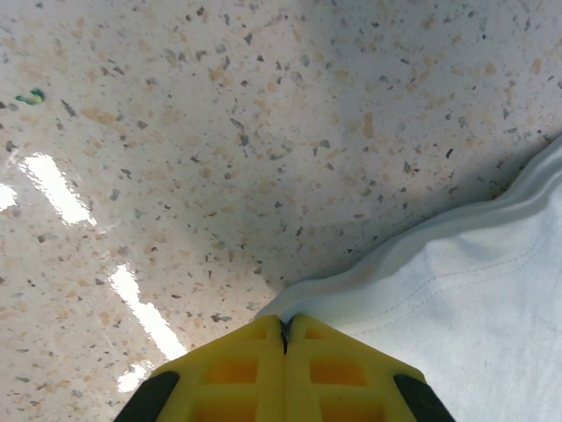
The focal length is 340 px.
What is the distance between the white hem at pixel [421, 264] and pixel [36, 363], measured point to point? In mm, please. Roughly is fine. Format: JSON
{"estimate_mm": 127}
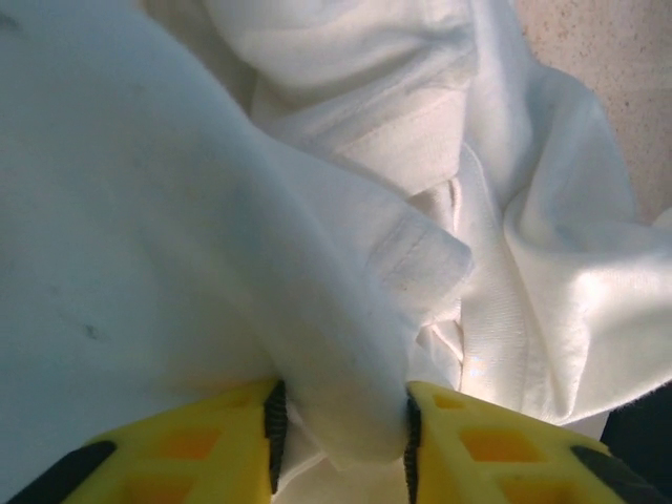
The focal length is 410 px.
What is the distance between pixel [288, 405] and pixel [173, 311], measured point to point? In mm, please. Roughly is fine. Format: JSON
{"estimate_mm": 32}
